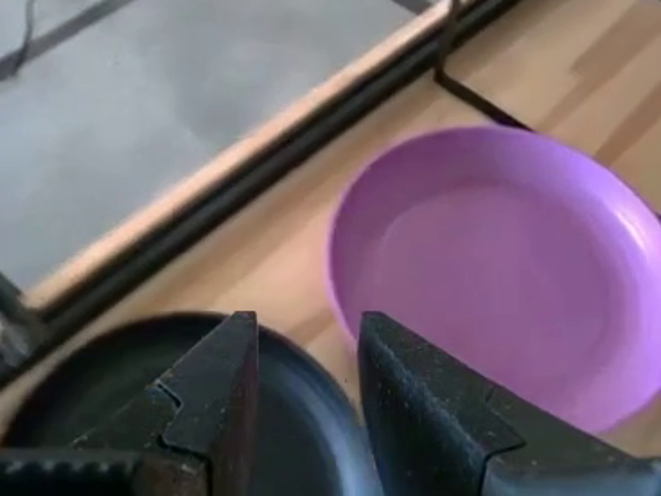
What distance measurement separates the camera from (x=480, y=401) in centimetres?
7.3

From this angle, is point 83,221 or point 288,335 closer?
point 288,335

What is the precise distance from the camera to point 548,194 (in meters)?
0.39

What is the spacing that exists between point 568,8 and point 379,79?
183 millimetres

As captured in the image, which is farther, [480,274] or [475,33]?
[475,33]

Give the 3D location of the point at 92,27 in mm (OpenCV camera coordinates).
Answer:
(-740, -685, 1717)

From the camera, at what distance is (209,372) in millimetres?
76

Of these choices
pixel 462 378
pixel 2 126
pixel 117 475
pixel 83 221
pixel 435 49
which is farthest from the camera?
pixel 2 126

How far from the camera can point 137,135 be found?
59.47 inches

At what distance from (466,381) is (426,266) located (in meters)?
0.29

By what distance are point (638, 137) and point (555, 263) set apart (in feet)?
0.42

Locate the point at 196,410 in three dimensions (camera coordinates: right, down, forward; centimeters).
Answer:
(-1.5, 1.9, 6.6)

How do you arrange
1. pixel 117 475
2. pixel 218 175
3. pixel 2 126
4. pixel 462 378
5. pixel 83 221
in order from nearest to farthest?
pixel 117 475 < pixel 462 378 < pixel 218 175 < pixel 83 221 < pixel 2 126

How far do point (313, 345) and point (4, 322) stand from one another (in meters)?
0.17

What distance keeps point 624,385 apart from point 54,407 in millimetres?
302

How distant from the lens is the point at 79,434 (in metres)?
0.30

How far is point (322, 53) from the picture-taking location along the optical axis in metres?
1.68

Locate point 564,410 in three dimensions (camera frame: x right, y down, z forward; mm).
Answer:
(120, 84, 317)

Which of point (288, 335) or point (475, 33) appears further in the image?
point (475, 33)

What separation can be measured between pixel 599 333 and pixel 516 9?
0.28m

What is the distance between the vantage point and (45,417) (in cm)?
30.0

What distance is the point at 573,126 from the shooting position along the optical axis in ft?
1.40

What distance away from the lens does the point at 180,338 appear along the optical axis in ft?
1.05
